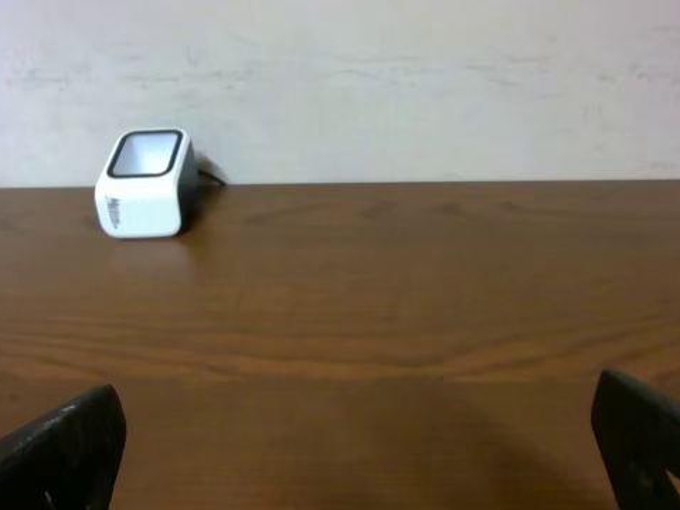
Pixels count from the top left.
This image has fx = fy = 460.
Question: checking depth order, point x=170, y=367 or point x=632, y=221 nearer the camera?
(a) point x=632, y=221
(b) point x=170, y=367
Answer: b

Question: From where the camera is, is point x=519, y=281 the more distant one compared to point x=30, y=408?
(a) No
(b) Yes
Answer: b

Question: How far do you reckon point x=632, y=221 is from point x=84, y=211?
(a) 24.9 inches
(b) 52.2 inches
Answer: a

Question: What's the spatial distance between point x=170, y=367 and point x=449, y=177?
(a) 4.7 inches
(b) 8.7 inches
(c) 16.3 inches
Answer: c

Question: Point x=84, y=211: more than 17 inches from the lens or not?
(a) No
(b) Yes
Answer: b

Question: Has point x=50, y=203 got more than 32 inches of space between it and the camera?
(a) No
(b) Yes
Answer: a

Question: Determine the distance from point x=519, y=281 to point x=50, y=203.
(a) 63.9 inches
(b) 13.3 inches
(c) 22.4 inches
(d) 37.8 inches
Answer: c

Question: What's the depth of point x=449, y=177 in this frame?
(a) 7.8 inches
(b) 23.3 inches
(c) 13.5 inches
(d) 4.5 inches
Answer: b

